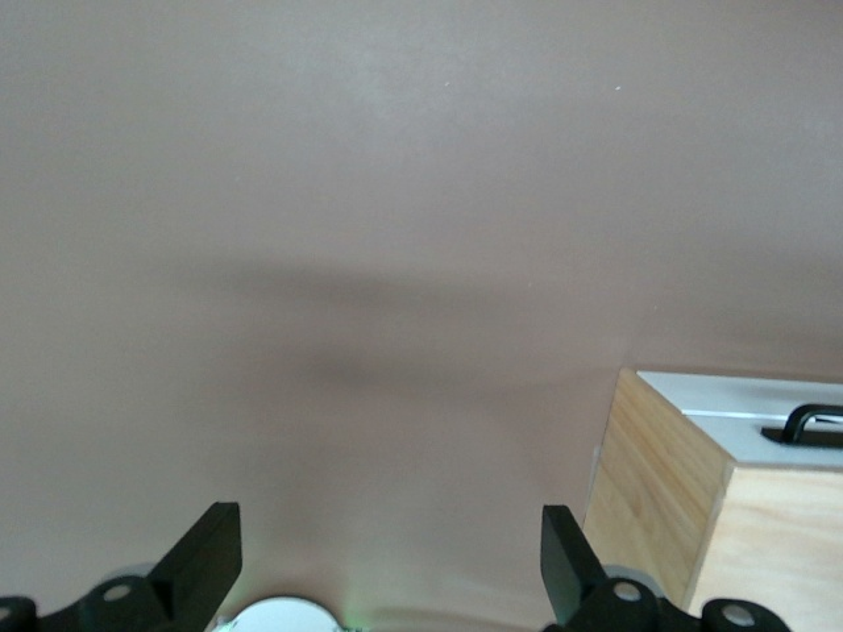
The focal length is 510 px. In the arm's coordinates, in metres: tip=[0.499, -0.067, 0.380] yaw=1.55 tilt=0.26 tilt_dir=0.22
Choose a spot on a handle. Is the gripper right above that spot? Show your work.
Handle: at (804, 414)
Going straight down, the gripper lands at: (390, 260)
Error right in the image ≈ 0.342 m
Error up in the image ≈ -0.109 m
Image right, in the arm's axes = (cos(yaw), sin(yaw)) = (cos(1.55), sin(1.55)) = (0.021, 1.000)
Image up, in the arm's axes = (-sin(yaw), cos(yaw)) = (-1.000, 0.021)
Move = error right × image right + error up × image up = 0.342 × (0.021, 1.000) + (-0.109) × (-1.000, 0.021) = (0.116, 0.340) m
Goal = tip + move = (0.499, -0.067) + (0.116, 0.340) = (0.615, 0.273) m
Distance to move = √(0.116² + 0.340²) = 0.359 m
Lined up (within 0.02 m)? 0.359 ≥ 0.02, so no
